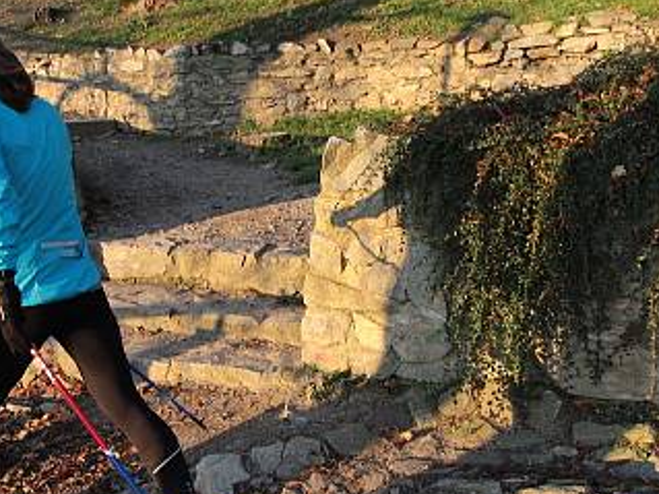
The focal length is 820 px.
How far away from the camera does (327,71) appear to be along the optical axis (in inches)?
405

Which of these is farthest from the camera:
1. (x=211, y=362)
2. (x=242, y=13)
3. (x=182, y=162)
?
(x=242, y=13)

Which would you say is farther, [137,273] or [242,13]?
[242,13]

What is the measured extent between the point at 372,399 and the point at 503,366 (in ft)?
2.39

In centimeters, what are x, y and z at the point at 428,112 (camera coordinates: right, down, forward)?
(51, -69, 418)

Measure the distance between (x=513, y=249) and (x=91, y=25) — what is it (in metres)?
10.8

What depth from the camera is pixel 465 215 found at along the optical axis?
3.69m

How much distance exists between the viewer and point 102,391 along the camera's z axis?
9.85ft

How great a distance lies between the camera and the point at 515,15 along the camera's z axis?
33.3 ft

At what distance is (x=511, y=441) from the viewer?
12.3 feet

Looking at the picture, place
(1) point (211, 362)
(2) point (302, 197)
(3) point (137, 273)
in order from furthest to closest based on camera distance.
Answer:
(2) point (302, 197) > (3) point (137, 273) > (1) point (211, 362)

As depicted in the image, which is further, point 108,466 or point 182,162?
point 182,162

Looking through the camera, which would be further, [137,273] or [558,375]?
[137,273]

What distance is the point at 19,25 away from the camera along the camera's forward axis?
13.4 meters

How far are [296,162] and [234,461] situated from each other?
5393 mm

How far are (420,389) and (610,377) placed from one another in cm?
90

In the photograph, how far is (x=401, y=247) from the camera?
4.04m

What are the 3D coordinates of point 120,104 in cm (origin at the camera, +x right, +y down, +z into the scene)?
(-283, -195, 1111)

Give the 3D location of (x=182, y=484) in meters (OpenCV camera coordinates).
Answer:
(-0.53, 0.86, 3.05)

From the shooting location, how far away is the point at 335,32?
10.8m

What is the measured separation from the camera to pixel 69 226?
302 centimetres

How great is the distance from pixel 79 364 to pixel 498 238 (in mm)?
1826

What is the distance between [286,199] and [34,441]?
3485 millimetres
